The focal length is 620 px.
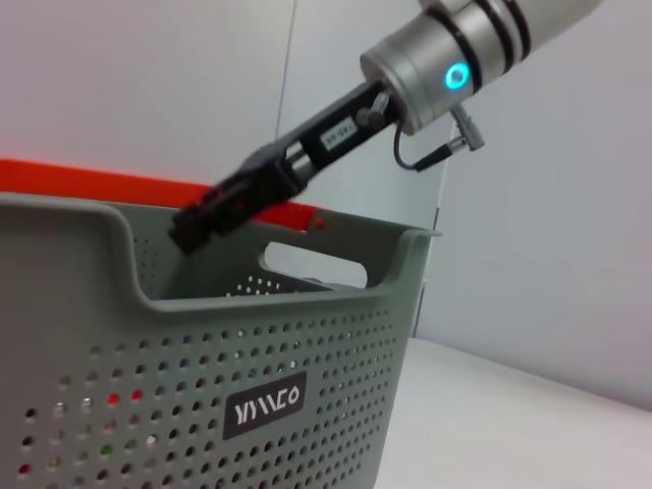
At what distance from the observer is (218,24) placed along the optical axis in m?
0.555

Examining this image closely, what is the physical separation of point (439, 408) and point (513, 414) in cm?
8.9

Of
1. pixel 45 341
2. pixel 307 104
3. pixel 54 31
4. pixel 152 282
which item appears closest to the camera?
pixel 45 341

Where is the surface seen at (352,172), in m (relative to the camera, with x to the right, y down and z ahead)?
(0.041, -0.094, 0.767)

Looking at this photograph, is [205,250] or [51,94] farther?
[205,250]

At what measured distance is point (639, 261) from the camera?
2.675 ft

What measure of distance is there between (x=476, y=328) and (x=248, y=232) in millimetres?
506

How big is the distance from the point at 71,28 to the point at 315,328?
29.7 cm

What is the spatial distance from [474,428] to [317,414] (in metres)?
0.330

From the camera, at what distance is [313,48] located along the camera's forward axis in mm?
659

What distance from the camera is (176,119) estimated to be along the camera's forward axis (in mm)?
543

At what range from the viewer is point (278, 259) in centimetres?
70.7

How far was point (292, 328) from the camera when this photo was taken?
309 mm

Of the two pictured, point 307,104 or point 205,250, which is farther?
point 307,104

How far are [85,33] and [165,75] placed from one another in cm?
7.7

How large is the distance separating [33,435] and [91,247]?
0.068 m

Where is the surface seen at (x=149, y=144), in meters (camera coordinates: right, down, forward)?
(-0.144, -0.088, 0.527)

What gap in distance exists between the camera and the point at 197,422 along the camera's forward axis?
10.67 inches

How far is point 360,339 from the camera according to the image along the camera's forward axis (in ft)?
1.206

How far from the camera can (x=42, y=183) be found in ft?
1.485

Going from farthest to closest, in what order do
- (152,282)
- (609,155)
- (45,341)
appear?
(609,155) > (152,282) > (45,341)

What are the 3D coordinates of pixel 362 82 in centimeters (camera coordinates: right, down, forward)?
(5.0, -19.8, 73.9)
